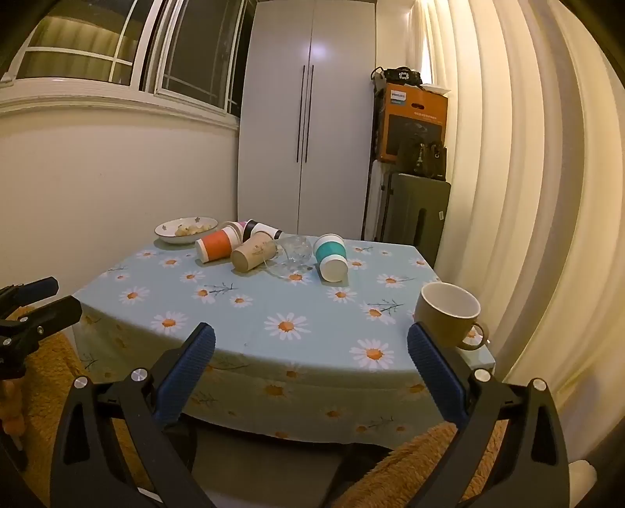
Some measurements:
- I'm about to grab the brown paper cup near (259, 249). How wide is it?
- I'd put it at 2.2 inches.
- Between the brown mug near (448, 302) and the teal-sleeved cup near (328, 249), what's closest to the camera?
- The brown mug.
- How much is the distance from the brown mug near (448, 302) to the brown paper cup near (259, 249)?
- ~14.9 inches
